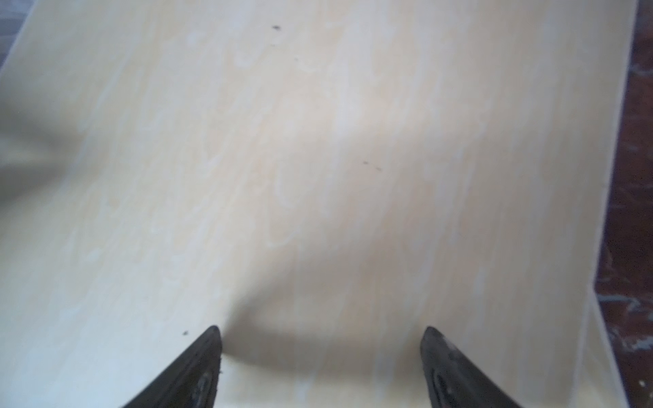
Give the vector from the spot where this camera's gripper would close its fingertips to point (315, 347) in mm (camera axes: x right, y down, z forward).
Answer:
(-2, 9, 8)

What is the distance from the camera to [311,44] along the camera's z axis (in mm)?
115

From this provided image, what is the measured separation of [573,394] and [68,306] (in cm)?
22.8

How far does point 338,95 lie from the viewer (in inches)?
4.39

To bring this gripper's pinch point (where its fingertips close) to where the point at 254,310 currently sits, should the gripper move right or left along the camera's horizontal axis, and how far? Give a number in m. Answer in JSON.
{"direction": "left", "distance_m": 0.030}

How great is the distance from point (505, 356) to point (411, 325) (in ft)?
0.135

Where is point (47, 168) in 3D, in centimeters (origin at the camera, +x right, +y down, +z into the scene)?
(-13.8, -1.7, 11.6)

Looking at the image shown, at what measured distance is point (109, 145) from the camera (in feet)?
0.379

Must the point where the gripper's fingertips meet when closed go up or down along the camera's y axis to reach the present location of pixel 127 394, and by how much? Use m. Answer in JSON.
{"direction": "down", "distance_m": 0.029}

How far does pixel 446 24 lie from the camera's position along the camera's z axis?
11.2 centimetres

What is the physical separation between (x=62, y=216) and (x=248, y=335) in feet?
0.351

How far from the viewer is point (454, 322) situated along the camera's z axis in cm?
10.1

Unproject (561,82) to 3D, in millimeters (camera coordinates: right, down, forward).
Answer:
(112, -53, 106)

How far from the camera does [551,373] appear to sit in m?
0.097

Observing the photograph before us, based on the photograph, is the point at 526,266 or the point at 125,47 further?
the point at 125,47

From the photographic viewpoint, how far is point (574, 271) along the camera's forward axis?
9.9 centimetres

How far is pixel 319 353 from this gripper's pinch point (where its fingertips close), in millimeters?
14

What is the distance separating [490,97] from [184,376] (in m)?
0.160

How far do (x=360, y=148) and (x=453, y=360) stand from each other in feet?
0.273

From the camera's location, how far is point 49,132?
118mm

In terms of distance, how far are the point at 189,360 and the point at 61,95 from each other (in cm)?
14.5

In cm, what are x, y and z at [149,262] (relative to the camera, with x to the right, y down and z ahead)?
(-8.1, 2.5, 10.9)

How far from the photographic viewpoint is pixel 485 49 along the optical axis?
0.110 m
